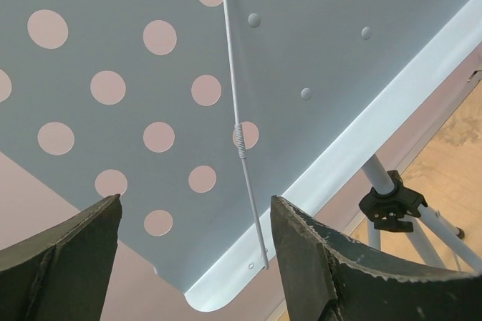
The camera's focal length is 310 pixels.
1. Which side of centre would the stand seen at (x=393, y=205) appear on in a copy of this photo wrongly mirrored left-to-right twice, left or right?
Right
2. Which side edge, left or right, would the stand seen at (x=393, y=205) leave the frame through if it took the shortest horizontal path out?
Right
